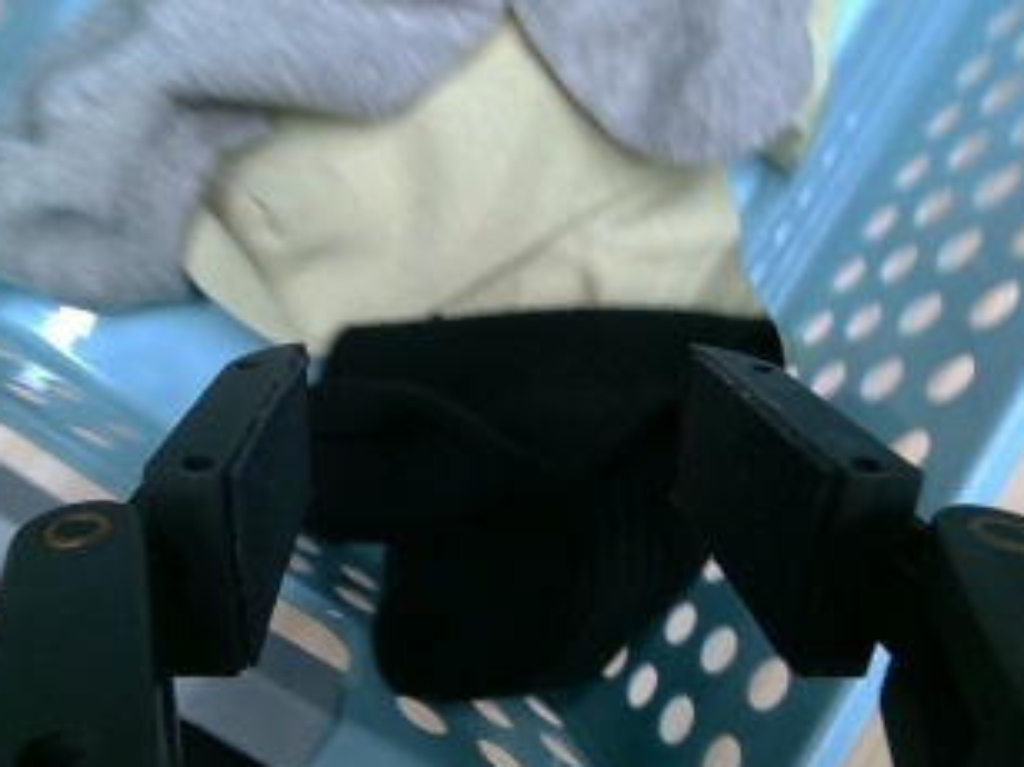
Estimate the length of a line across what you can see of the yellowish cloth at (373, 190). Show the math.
Actual size ~ 11.4 cm
Edges: (206, 205), (668, 166)
Size in the image = sqrt((668 - 206)**2 + (205 - 166)**2) = 464 px
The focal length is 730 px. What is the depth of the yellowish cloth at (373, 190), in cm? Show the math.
Distance from the camera = focal length * actual size / size in the image = 730 * 11.4 / 464 = 17.9 cm
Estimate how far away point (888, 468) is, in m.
0.073
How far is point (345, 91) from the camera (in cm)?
17.0
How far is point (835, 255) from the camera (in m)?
0.184
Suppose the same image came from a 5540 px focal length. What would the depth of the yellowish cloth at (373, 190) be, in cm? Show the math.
Distance from the camera = focal length * actual size / size in the image = 5540 * 11.4 / 464 = 136.1 cm
